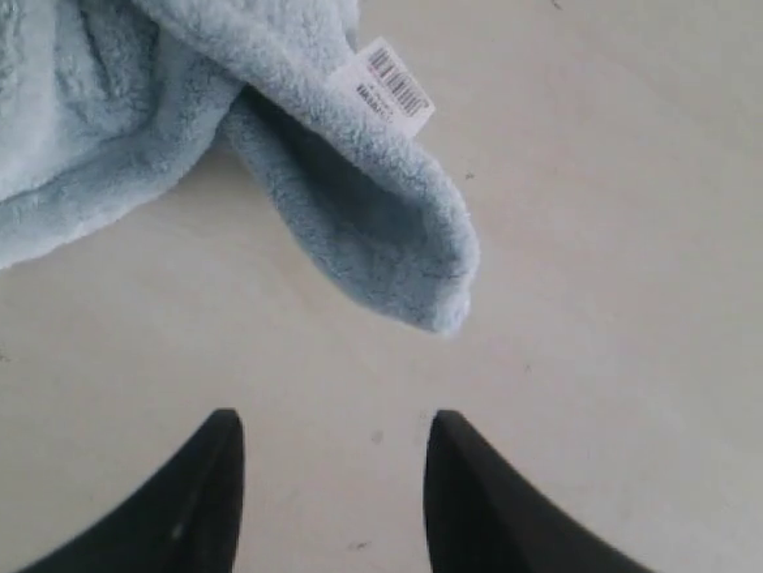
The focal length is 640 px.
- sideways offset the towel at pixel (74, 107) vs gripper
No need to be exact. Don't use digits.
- Left: three inches
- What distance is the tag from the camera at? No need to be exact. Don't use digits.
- Eight inches
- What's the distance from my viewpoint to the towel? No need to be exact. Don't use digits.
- Seven inches
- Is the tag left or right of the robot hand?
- Right
